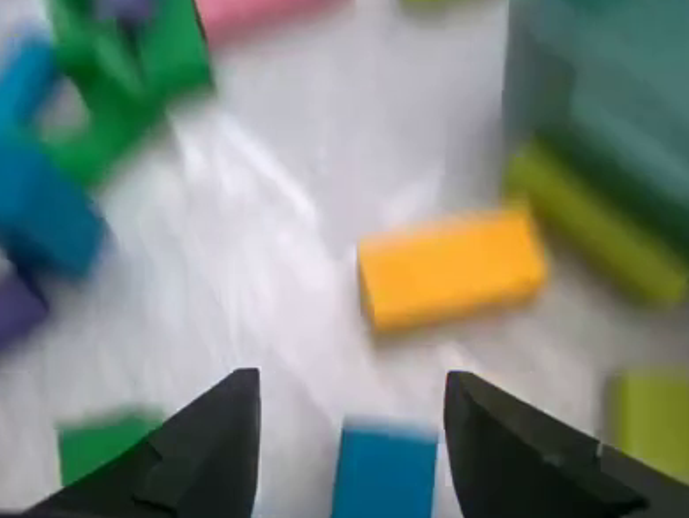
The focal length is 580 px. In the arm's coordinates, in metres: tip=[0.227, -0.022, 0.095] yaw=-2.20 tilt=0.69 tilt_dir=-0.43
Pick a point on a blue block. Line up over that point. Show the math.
Blue block: pixel (377, 506)
Spot straight below the gripper: (373, 430)
Gap right in the picture ≈ 0.001 m
Gap up in the picture ≈ -0.023 m
Picture right, in the arm's axes = (cos(yaw), sin(yaw)) = (cos(-2.20), sin(-2.20)) = (-0.589, -0.808)
Picture up, in the arm's axes = (-sin(yaw), cos(yaw)) = (0.808, -0.589)
Move = gap right × picture right + gap up × picture up = 0.001 × (-0.589, -0.808) + (-0.023) × (0.808, -0.589) = (-0.019, 0.013) m
Target = tip + move = (0.227, -0.022) + (-0.019, 0.013) = (0.208, -0.009) m
Length of the move = √((-0.019)² + 0.013²) = 0.023 m
Lined up to begin with (within 0.02 m)? 0.023 ≥ 0.02, so no
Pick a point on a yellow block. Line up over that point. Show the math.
Yellow block: pixel (456, 267)
Spot straight below the gripper: (373, 430)
Gap right in the picture ≈ 0.030 m
Gap up in the picture ≈ 0.053 m
Picture right, in the arm's axes = (cos(yaw), sin(yaw)) = (cos(-2.20), sin(-2.20)) = (-0.589, -0.808)
Picture up, in the arm's axes = (-sin(yaw), cos(yaw)) = (0.808, -0.589)
Move = gap right × picture right + gap up × picture up = 0.030 × (-0.589, -0.808) + 0.053 × (0.808, -0.589) = (0.025, -0.055) m
Target = tip + move = (0.227, -0.022) + (0.025, -0.055) = (0.252, -0.077) m
Length of the move = √(0.025² + (-0.055)²) = 0.060 m
Lined up to begin with (within 0.02 m)? 0.060 ≥ 0.02, so no
